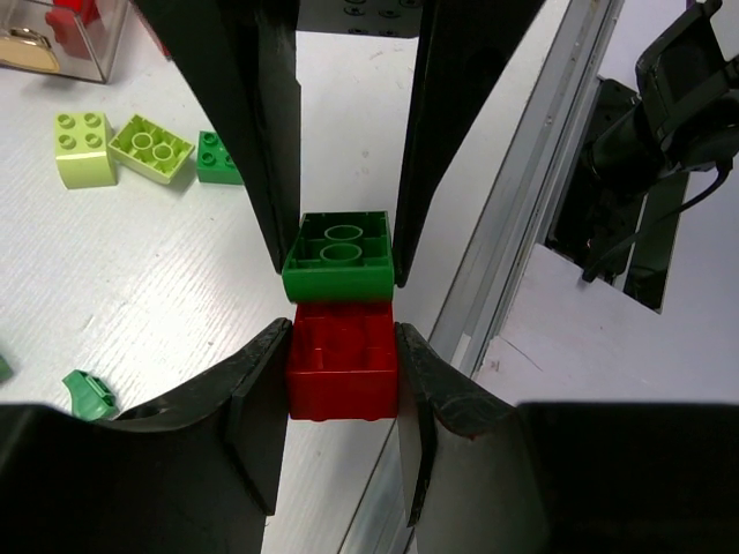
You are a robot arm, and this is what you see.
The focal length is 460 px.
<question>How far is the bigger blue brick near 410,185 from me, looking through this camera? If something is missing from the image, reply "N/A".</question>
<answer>N/A</answer>
